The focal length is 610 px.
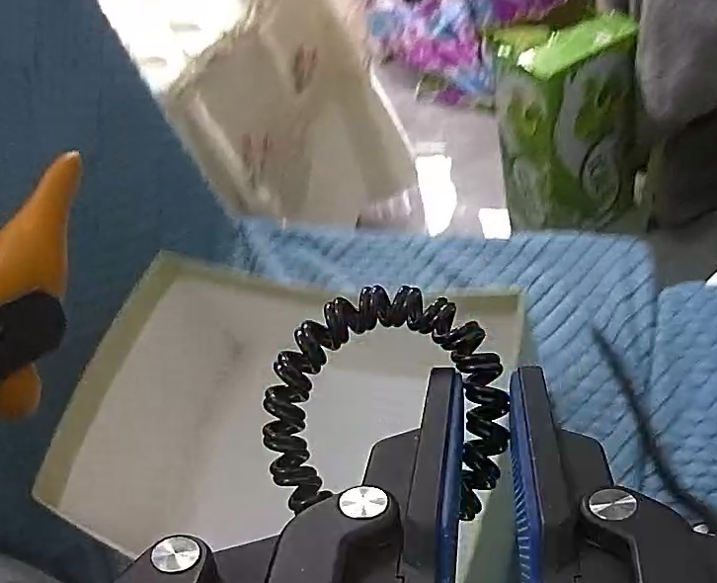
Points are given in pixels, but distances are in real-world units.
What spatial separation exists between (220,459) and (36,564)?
16.4cm

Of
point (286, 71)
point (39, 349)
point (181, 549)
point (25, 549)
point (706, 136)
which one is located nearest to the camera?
point (181, 549)

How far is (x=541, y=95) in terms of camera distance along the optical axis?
0.691m

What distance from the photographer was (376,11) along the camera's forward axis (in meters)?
1.325

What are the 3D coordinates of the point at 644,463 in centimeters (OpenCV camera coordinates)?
(15.9, 10.3, 31.1)

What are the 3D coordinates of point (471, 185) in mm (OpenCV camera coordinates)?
(206, -194, 1089)

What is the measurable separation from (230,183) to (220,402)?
237 mm

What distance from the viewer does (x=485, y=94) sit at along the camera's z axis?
1.179 metres

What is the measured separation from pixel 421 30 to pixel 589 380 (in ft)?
3.650

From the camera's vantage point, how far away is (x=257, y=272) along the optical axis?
0.504m

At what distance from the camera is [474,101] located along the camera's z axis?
3.944 ft

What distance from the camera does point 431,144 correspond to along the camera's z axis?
118.4 centimetres

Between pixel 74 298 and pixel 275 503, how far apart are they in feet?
0.638

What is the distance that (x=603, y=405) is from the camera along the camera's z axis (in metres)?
0.340

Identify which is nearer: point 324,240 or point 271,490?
point 271,490

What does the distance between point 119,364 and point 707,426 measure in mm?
357

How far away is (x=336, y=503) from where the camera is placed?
0.280ft

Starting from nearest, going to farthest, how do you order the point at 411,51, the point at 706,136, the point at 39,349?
the point at 39,349 < the point at 706,136 < the point at 411,51

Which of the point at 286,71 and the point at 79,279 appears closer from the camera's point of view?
the point at 79,279

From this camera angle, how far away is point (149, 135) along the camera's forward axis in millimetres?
442

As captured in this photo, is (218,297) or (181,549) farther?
(218,297)

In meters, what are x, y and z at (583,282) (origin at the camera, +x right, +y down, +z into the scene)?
(0.154, -0.005, 0.399)

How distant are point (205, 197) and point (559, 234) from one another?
29.2cm
